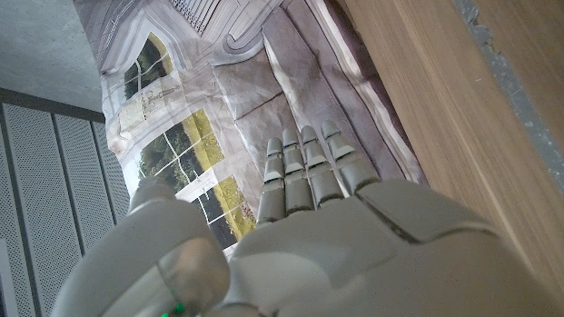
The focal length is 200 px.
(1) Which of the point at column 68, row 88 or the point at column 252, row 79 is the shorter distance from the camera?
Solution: the point at column 252, row 79
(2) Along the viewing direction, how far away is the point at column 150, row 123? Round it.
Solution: 0.56 meters
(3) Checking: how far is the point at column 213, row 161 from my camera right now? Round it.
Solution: 0.52 meters
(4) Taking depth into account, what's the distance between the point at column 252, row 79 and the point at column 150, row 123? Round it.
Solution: 0.30 meters
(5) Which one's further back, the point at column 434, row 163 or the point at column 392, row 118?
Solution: the point at column 392, row 118
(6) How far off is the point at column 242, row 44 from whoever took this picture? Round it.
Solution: 0.59 meters
